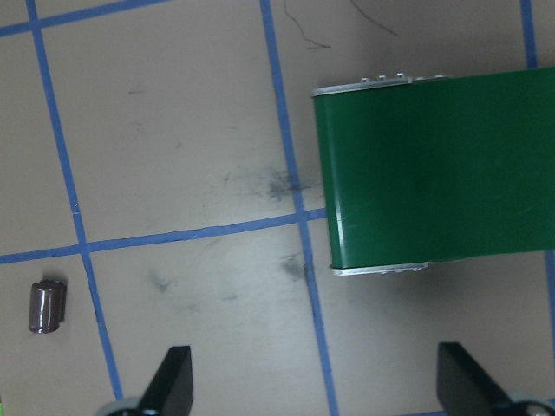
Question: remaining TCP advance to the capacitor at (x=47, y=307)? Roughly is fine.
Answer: 27 cm or so.

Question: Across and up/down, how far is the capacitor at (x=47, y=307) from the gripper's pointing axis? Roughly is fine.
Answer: You'd move 26 cm to the left and 8 cm down.

